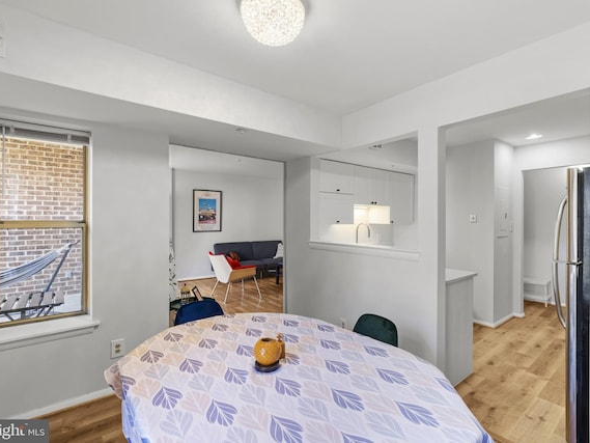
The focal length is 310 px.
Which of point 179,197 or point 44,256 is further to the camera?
point 179,197

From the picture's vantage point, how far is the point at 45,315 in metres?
2.32

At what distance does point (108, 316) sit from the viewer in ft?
7.89

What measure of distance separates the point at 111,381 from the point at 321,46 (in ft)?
6.72

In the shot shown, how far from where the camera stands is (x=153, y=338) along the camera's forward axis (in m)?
1.75

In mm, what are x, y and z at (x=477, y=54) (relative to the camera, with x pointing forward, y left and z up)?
(1851, -1133, 1034)

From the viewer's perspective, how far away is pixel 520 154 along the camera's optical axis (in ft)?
13.6

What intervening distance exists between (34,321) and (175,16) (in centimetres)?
227

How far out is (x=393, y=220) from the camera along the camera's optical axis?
180 inches

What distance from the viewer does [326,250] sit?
10.6ft

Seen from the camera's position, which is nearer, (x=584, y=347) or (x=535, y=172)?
(x=584, y=347)

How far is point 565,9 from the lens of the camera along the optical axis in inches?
56.4

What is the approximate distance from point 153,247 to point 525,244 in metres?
5.66

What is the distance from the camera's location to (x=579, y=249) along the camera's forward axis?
1.62 metres

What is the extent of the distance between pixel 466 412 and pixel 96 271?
245cm

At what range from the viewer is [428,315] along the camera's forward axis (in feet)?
7.29

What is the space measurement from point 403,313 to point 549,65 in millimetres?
1865

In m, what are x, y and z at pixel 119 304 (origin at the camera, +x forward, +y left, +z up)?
(2.45, 1.35, -0.64)

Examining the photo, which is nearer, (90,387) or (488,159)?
(90,387)

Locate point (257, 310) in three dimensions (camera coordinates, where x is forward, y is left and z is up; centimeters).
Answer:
(453, 54, -131)

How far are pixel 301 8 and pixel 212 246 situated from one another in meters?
6.01

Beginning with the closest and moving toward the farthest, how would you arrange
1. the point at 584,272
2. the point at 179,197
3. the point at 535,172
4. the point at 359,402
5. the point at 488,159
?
the point at 359,402, the point at 584,272, the point at 488,159, the point at 535,172, the point at 179,197

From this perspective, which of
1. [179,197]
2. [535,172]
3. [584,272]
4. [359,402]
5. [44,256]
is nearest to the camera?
[359,402]
